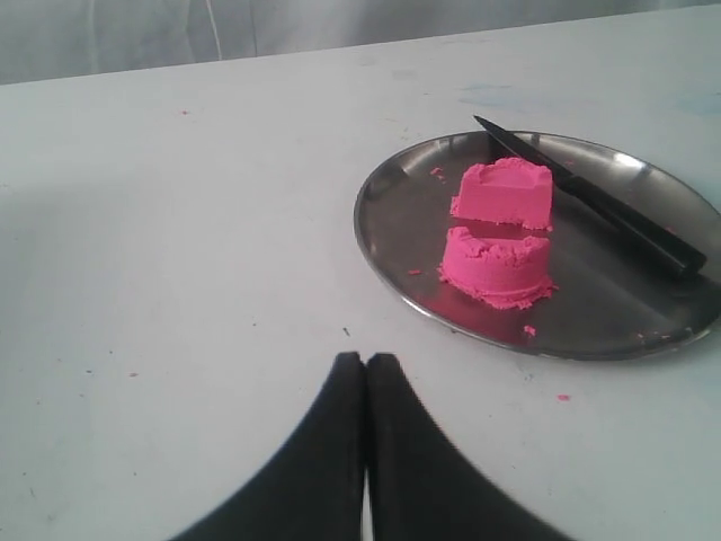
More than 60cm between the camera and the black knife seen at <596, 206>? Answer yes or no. no
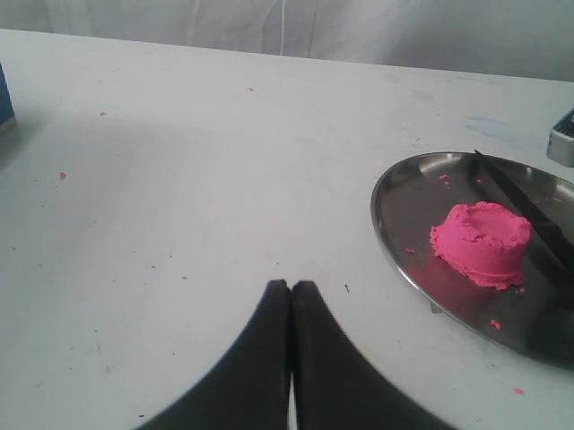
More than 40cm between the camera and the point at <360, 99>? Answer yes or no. yes
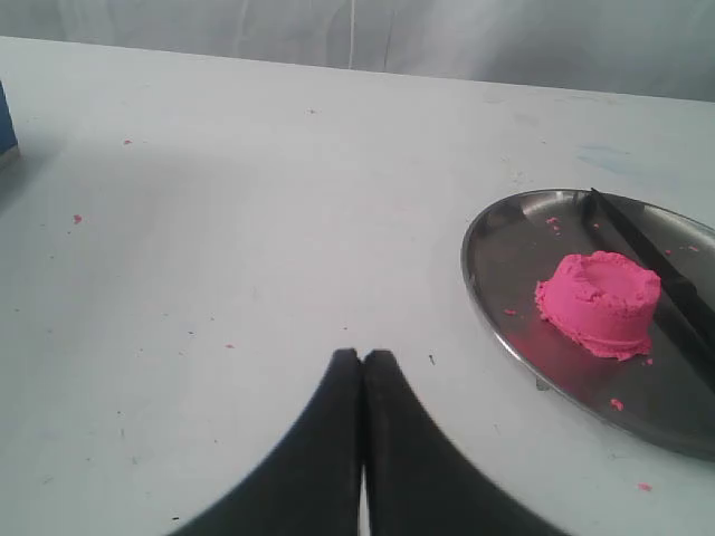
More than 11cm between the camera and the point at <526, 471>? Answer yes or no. yes
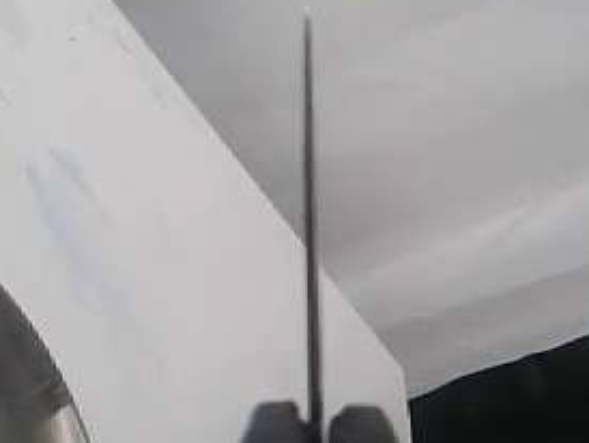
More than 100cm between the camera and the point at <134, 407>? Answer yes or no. no
